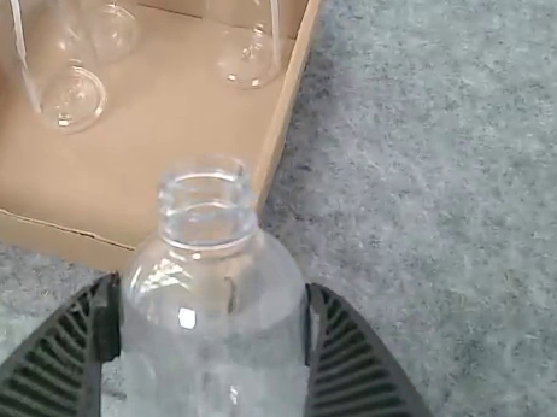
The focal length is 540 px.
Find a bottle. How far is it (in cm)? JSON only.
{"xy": [212, 291], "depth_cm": 12.8}
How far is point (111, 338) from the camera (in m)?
0.126
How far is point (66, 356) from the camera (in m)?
0.105
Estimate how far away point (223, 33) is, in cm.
30.1
